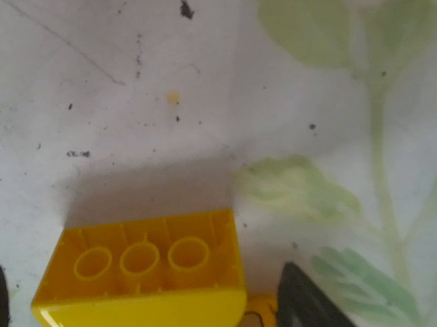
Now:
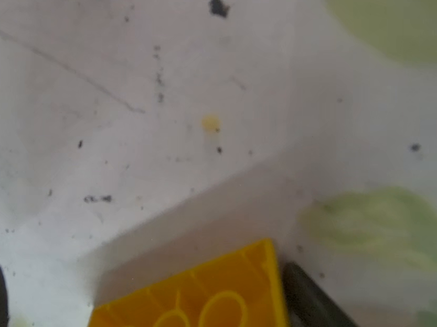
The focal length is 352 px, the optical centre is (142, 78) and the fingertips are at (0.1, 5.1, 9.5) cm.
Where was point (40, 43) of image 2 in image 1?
[49, 22]
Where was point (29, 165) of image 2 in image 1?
[24, 121]
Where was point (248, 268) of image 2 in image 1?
[213, 225]
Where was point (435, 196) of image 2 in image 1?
[324, 164]
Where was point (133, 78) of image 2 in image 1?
[119, 57]
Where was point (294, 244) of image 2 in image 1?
[227, 197]
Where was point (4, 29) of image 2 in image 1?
[22, 8]
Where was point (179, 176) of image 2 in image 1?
[145, 139]
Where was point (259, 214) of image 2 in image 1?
[203, 172]
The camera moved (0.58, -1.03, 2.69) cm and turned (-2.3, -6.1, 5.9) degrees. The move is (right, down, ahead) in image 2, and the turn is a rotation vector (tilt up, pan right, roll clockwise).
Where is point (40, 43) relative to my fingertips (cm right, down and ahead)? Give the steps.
Same point in image 1: (49, 22)
Lens distortion: small
Corrected for the turn = (49, 22) rotated by (2.3, 6.1, -5.9) degrees = (82, 17)
Parallax in x = 82 − 40 = 42 px
Pixels from centre = 82 − 142 = -60 px
Depth = (focal length × move right − pixels from centre × move ahead) / parallax = (352 × 0.58 − (-60) × 2.69) / 42 = (204.16 − (-161.4)) / 42 = 365.56 / 42 = 8.7 cm
Right of the camera = (x − centre x) × depth / focal length = (40 − 142) × 8.7 / 352 = -2.5 cm
Down from the camera = (y − centre y) × depth / focal length = (43 − 78) × 8.7 / 352 = -0.9 cm
From the fingertips = (right, down, depth) − fingertips = (-2.5, -0.9, 8.7) − (0.1, 5.1, 9.5) = (-2.6, -6.0, -0.8) cm
Between the fingers? no
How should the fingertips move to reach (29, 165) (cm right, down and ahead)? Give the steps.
Same point in image 1: (24, 121)
Lens distortion: small
Corrected for the turn = (24, 121) rotated by (2.3, 6.1, -5.9) degrees = (69, 115)
Parallax in y = 115 − 165 = -50 px
Pixels from centre = 115 − 78 = 37 px
Depth = (focal length × move down − pixels from centre × move ahead) / parallax = (352 × (-1.03) − 37 × 2.69) / (-50) = (-362.56 − 99.53) / (-50) = -462.09 / (-50) = 9.2 cm
Right of the camera ≈ -3.0 cm
Down from the camera ≈ 2.1 cm
From the fingertips = (right, down, depth) − fingertips = (-3.0, 2.1, 9.2) − (0.1, 5.1, 9.5) = (-3.1, -3.0, -0.3) cm
Between the fingers? no
